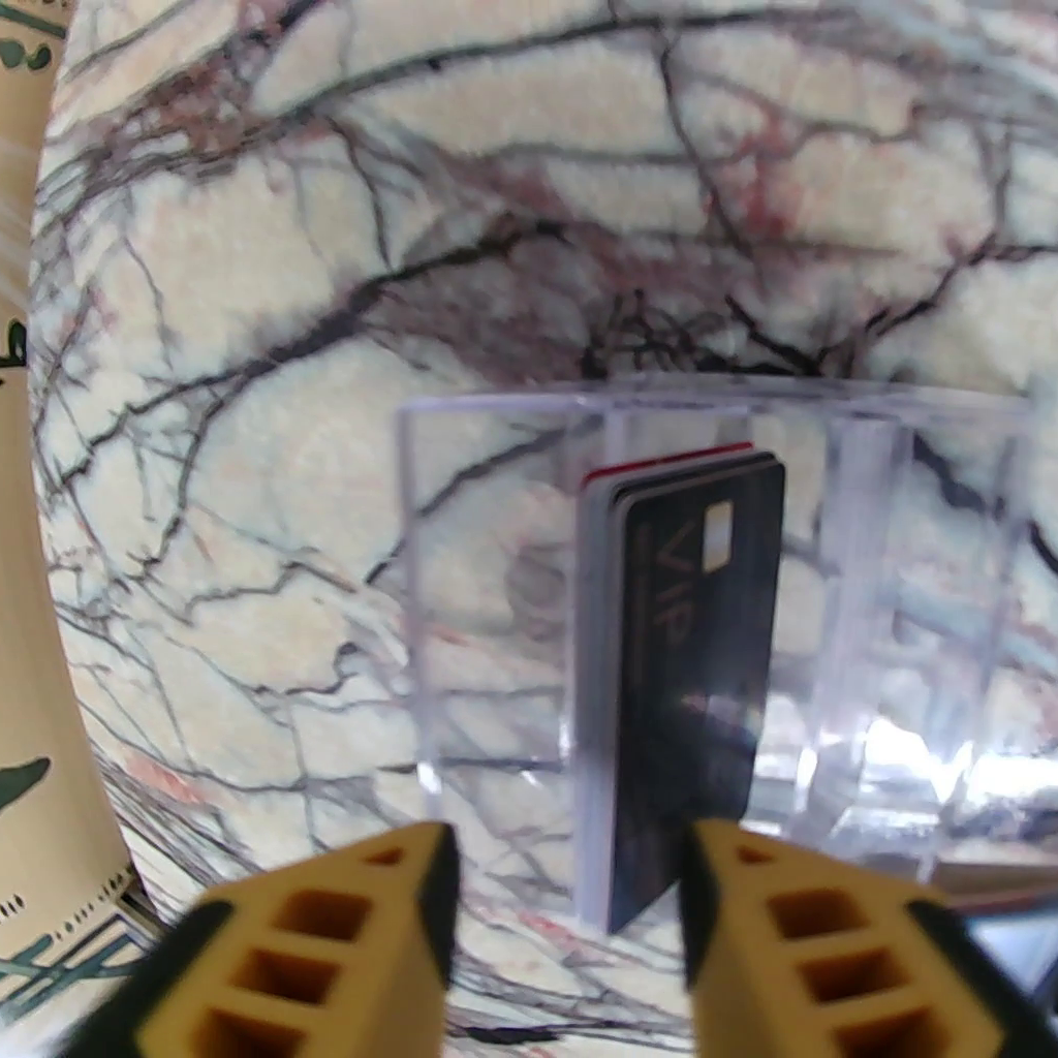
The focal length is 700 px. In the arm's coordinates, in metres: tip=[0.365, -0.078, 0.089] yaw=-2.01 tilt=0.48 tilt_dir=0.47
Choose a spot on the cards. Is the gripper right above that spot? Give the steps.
Cards: pixel (682, 663)
Spot straight below the gripper: (567, 778)
Error right in the image ≈ 0.015 m
Error up in the image ≈ 0.016 m
Image right, in the arm's axes = (cos(yaw), sin(yaw)) = (cos(-2.01), sin(-2.01)) = (-0.425, -0.905)
Image up, in the arm's axes = (-sin(yaw), cos(yaw)) = (0.905, -0.425)
Move = error right × image right + error up × image up = 0.015 × (-0.425, -0.905) + 0.016 × (0.905, -0.425) = (0.008, -0.020) m
Goal = tip + move = (0.365, -0.078) + (0.008, -0.020) = (0.373, -0.098) m
Distance to move = √(0.008² + (-0.020)²) = 0.022 m
Lined up (within 0.02 m)? 0.022 ≥ 0.02, so no
